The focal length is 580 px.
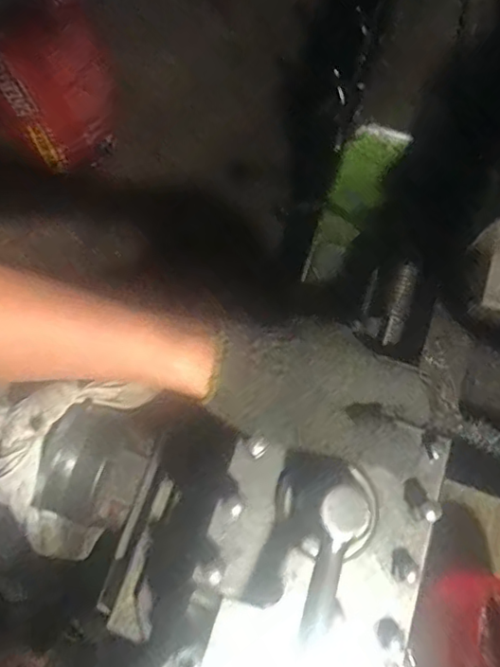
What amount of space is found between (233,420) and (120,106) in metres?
1.385

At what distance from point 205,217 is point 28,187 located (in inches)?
23.86

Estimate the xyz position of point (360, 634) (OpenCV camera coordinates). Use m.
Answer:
(0.108, 0.288, 0.624)

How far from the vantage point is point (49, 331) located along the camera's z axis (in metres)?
0.366

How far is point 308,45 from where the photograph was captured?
1.774 m

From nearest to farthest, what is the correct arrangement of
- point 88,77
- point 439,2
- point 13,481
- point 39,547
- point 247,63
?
1. point 13,481
2. point 39,547
3. point 439,2
4. point 88,77
5. point 247,63

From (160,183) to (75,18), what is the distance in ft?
2.125

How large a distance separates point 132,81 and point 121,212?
0.471 m

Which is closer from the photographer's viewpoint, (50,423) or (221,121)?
(50,423)

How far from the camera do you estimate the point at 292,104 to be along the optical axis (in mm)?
1877

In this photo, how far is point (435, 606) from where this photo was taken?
1.663 ft

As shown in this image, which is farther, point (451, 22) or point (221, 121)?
point (221, 121)

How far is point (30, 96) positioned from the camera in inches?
53.92

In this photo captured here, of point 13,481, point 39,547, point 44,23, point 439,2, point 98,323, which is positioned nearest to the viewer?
point 98,323

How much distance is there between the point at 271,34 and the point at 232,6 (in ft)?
0.549

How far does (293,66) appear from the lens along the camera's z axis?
181.8 centimetres

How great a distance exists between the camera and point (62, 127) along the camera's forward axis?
1.482 metres

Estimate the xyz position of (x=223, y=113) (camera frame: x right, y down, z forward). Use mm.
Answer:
(-89, -724, 1799)

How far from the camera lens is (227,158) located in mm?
1902

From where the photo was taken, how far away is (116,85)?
1.486m

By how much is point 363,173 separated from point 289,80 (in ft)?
3.896

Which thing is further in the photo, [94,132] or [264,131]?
[264,131]

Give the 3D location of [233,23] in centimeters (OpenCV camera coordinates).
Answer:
(-5.2, -94.6, 163.6)
